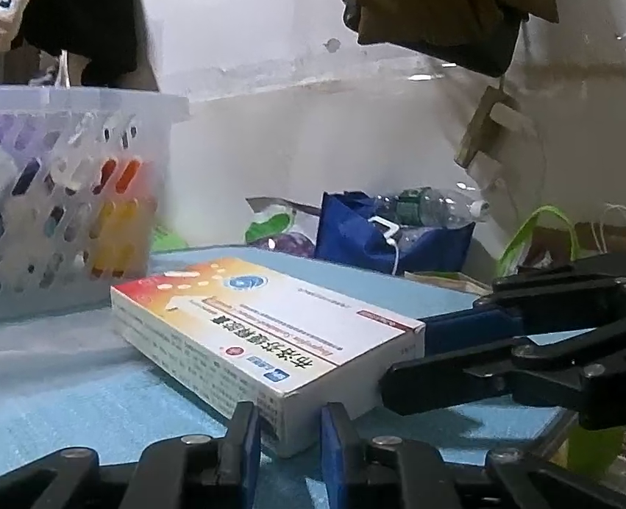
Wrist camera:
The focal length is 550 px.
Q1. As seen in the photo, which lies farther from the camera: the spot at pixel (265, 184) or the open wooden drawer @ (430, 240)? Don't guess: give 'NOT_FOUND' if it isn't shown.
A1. NOT_FOUND

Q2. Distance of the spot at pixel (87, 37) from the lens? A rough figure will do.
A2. approx. 127 cm

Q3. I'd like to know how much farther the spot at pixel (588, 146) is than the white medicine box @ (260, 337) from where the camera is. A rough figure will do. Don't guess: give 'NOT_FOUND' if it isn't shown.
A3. approx. 55 cm

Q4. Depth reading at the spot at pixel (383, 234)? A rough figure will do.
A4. approx. 84 cm

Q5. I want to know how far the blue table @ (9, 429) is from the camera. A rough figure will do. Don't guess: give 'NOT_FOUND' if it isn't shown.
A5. approx. 16 cm

